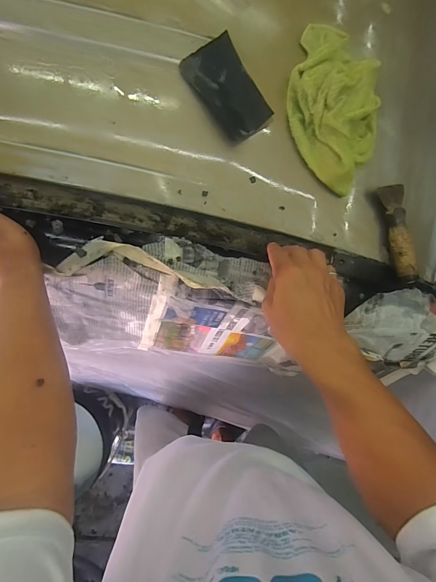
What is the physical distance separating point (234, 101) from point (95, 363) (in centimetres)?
60.6

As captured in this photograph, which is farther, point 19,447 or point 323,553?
point 323,553

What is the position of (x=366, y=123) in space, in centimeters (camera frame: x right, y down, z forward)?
(20.0, -22.5, 42.3)

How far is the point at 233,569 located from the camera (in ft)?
0.793

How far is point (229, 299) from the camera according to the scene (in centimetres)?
41.2

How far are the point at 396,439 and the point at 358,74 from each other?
40.6 centimetres

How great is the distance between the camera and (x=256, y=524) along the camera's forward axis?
0.304m

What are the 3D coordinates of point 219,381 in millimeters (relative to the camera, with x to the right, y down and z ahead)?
(4, 215, 748)

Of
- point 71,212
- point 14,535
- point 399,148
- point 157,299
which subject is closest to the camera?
point 14,535

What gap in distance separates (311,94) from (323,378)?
33.5 cm

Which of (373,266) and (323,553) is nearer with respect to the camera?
(323,553)

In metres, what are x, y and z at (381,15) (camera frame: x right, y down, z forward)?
(0.240, -0.404, 0.462)

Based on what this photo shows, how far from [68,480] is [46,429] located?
45 mm

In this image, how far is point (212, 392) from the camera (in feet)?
2.636

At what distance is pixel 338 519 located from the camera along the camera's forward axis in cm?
31.0

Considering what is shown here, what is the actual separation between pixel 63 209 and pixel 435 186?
0.546 meters

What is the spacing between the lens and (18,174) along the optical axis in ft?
1.170

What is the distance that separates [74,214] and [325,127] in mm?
329

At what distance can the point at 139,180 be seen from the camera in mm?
372

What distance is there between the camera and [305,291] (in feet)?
1.049

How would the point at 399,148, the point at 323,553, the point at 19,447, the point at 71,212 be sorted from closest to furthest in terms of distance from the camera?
the point at 19,447 < the point at 323,553 < the point at 71,212 < the point at 399,148

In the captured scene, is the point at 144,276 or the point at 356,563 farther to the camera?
the point at 144,276

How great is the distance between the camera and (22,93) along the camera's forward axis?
1.179 ft
